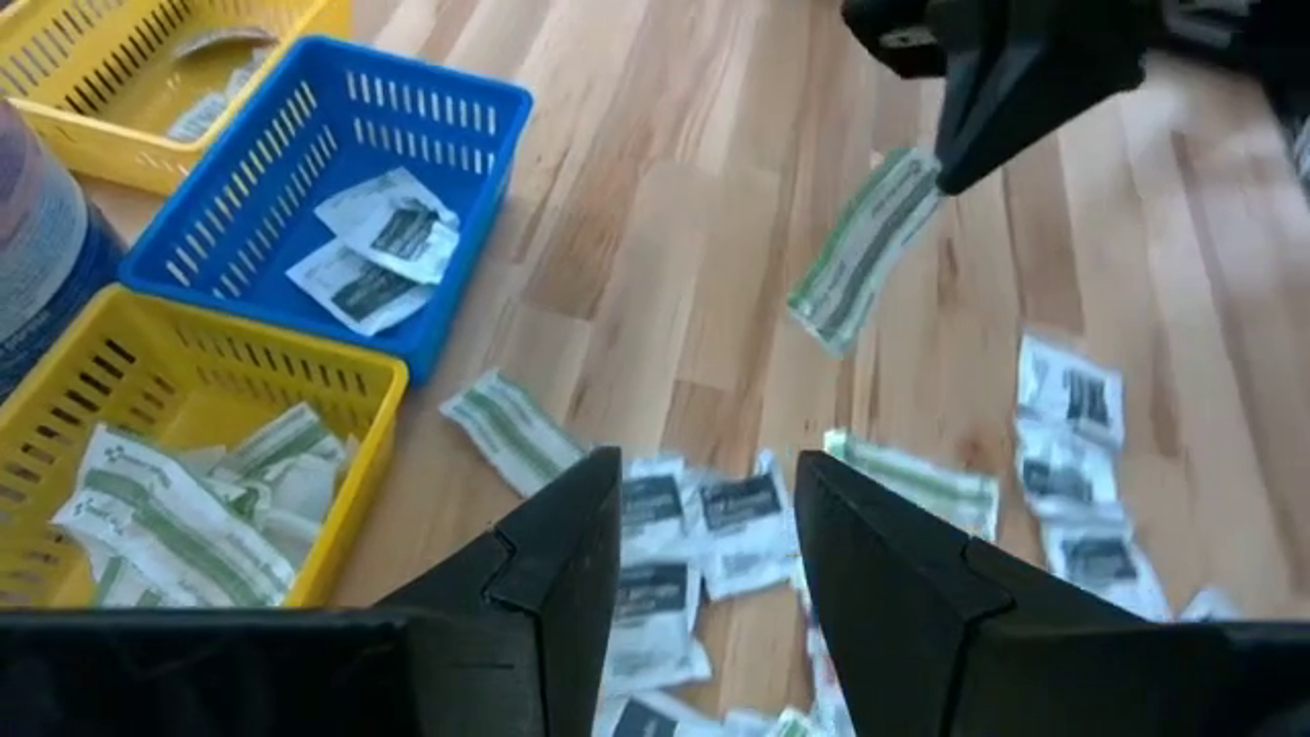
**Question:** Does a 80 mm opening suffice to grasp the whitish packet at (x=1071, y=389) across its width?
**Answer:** yes

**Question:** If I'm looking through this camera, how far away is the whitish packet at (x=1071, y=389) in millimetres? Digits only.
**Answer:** 345

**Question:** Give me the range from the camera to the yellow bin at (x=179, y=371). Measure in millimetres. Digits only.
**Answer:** 263

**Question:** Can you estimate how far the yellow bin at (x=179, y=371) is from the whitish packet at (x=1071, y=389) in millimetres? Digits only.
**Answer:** 417

